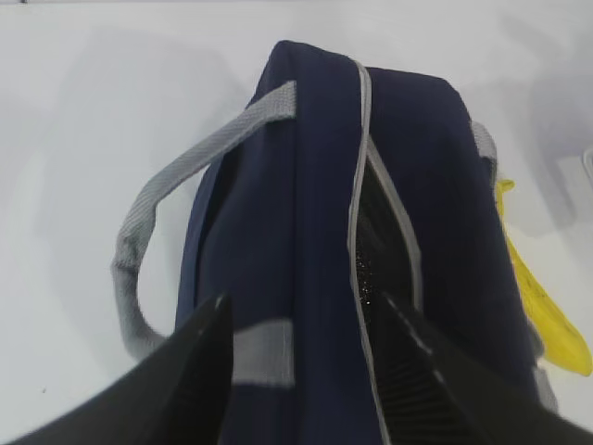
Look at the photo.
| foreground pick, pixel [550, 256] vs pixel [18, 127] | pixel [18, 127] |
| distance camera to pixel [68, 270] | 336 mm |
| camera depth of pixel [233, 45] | 461 mm |
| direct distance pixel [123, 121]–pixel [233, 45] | 139 mm |
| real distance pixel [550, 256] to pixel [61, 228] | 445 mm |
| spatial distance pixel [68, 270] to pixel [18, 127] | 129 mm |
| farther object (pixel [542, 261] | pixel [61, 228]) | pixel [542, 261] |
